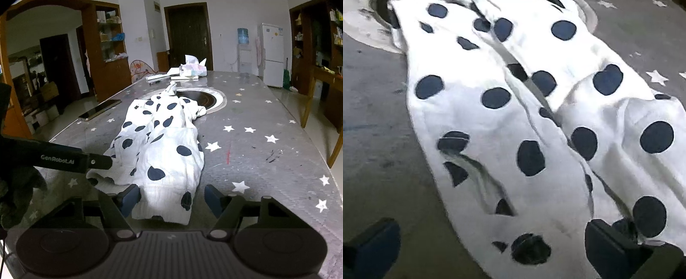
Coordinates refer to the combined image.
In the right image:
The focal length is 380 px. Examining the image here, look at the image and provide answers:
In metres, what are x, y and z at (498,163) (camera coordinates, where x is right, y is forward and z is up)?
(-0.009, 0.212, -0.014)

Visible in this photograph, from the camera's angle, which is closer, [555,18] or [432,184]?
[432,184]

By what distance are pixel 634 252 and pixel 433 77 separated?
0.651 feet

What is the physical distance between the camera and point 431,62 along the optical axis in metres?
0.271

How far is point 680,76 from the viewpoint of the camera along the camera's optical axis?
36.1 centimetres

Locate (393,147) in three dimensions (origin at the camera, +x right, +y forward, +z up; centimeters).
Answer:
(-7.7, 23.2, -0.5)

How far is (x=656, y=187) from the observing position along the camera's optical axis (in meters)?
0.185

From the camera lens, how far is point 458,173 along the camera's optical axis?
21.2 centimetres

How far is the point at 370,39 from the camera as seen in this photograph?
0.332 meters

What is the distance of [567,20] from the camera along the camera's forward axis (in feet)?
0.915

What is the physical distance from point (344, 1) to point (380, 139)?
0.255 meters

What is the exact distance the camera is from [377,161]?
0.222 metres

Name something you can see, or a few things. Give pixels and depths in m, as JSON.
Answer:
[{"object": "polka-dot garment", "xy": [542, 107], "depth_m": 0.253}]

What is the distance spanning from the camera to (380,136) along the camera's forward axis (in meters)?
0.239

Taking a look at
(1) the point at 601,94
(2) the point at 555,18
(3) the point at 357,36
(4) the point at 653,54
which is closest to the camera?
(1) the point at 601,94

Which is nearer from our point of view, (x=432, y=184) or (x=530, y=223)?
(x=530, y=223)

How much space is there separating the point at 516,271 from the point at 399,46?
0.241m

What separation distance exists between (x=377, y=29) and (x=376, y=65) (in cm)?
7.3
